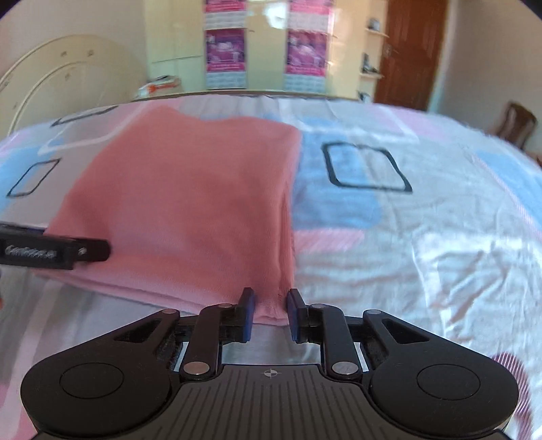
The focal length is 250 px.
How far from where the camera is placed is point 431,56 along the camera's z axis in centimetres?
207.1

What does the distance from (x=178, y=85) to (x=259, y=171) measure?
247.6 centimetres

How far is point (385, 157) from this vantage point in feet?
1.051

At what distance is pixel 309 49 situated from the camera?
6.199 ft

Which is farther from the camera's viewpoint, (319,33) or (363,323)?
(319,33)

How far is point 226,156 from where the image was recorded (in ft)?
0.833

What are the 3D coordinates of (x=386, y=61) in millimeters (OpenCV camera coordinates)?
(1380, -2049, 2224)

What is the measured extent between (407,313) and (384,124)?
38.7 centimetres

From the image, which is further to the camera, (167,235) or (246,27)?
(246,27)

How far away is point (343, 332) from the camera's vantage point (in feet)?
0.246

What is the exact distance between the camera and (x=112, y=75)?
4.554ft

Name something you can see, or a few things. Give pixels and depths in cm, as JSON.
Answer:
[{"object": "bedsheet", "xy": [423, 237], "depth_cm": 21.6}]

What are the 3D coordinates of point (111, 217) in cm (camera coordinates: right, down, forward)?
(-14.2, -1.5, 19.5)

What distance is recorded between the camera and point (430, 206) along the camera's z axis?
25.0 cm

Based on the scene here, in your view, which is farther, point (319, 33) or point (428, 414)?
point (319, 33)

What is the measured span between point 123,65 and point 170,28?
0.649m

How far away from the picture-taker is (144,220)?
0.191m

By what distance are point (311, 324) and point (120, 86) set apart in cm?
228.2
